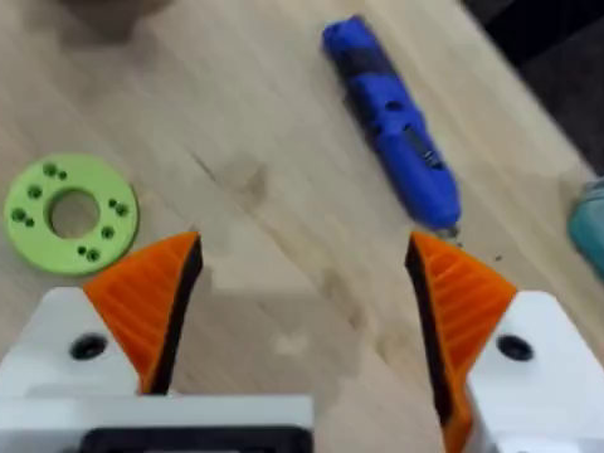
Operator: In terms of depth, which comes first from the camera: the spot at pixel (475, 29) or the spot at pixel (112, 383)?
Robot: The spot at pixel (112, 383).
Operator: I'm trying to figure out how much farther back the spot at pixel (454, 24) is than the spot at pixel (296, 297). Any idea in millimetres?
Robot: 72 millimeters.
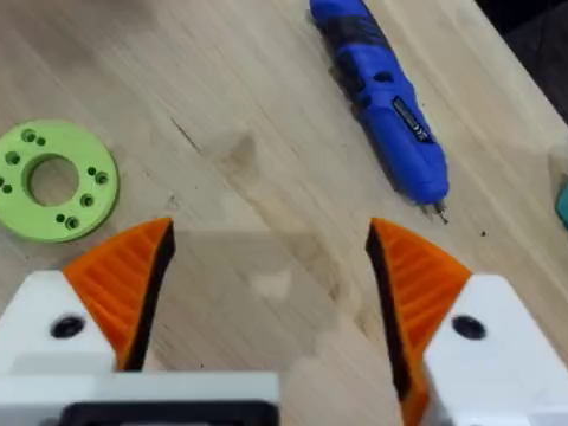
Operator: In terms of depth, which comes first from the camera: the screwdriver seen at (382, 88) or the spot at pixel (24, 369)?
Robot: The spot at pixel (24, 369).
